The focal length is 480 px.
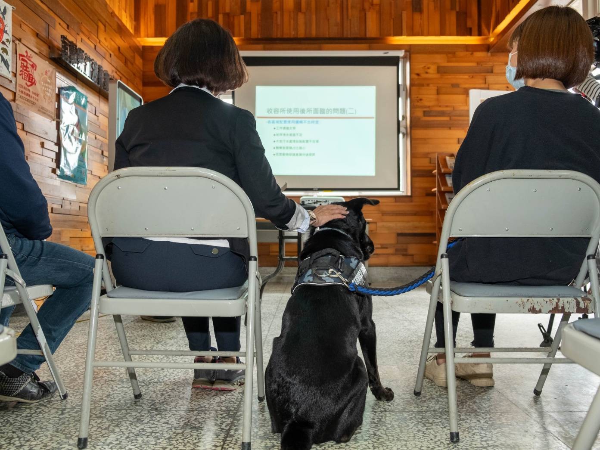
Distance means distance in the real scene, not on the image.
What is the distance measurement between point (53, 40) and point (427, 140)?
416 centimetres

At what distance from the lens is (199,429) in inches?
53.2

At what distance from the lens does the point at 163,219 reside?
4.03 feet

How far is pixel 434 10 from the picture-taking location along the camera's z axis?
19.7 ft

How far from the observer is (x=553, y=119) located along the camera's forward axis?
1426 millimetres

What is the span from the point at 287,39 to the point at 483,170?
16.4 feet

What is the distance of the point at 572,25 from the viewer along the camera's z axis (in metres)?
1.49

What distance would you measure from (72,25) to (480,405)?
4392 millimetres

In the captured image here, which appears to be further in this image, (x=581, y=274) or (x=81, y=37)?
(x=81, y=37)

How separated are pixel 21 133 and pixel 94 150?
1295mm

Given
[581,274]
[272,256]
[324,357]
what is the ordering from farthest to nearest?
[272,256] > [581,274] > [324,357]

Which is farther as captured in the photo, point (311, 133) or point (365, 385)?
point (311, 133)

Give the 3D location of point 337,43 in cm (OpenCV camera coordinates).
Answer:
(47, -227, 602)

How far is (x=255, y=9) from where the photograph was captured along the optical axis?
236 inches

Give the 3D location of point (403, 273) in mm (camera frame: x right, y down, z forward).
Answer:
(1274, 592, 5909)

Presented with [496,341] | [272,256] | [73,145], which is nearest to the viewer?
[496,341]

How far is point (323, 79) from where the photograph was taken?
5.90 meters

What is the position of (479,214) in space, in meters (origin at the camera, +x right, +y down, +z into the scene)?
(0.47, -0.03, 1.25)

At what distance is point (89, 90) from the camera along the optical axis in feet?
15.0

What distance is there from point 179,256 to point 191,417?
0.50 m

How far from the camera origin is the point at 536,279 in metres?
1.38

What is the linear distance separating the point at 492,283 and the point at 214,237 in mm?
816
